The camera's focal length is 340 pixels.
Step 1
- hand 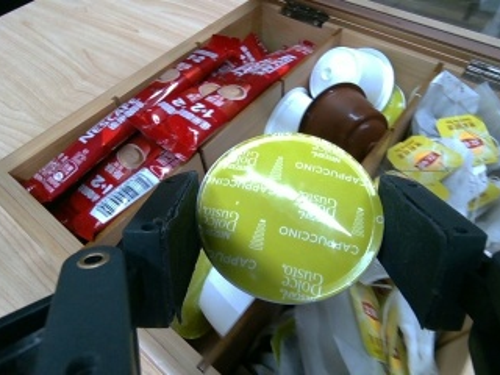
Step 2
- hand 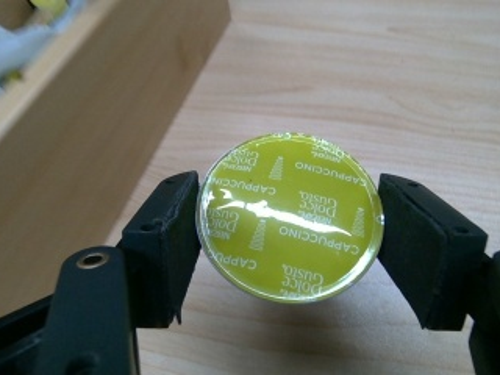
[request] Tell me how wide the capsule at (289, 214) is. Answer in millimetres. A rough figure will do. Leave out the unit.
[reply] 47
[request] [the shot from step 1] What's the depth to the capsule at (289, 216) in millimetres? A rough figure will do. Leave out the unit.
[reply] 84
